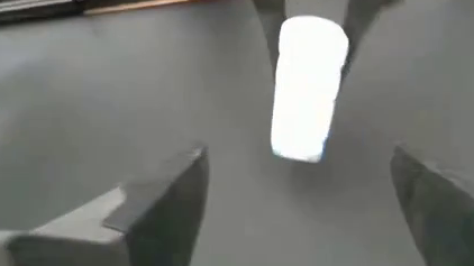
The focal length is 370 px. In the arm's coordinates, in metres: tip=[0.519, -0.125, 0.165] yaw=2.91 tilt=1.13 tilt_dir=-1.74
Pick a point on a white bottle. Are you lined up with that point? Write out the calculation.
White bottle: pixel (313, 35)
Where the gripper would land, going straight down: below the picture
Error right in the picture ≈ 0.014 m
Error up in the picture ≈ 0.120 m
Picture right, in the arm's axes = (cos(yaw), sin(yaw)) = (cos(2.91), sin(2.91)) = (-0.973, 0.230)
Picture up, in the arm's axes = (-sin(yaw), cos(yaw)) = (-0.230, -0.973)
Move = error right * picture right + error up * picture up = 0.014 * (-0.973, 0.230) + 0.120 * (-0.230, -0.973) = (-0.041, -0.114) m
Goal = tip + move = (0.519, -0.125) + (-0.041, -0.114) = (0.478, -0.239) m
Distance to move = sqrt((-0.041)^2 + (-0.114)^2) = 0.121 m
Lined up (within 0.02 m)? 0.121 >= 0.02, so no
